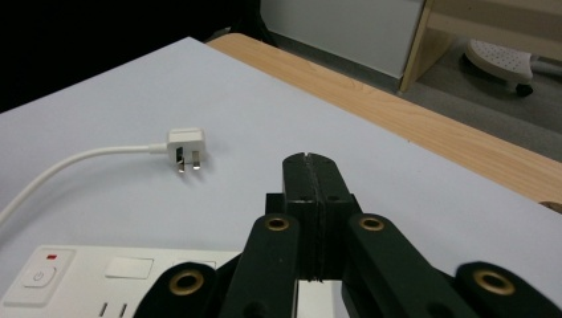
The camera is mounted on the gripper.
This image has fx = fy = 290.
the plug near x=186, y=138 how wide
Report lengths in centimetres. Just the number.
3.4

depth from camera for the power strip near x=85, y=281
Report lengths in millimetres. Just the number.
189

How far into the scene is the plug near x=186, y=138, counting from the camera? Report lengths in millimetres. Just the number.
268

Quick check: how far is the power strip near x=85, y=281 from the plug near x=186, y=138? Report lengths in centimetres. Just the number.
13.4

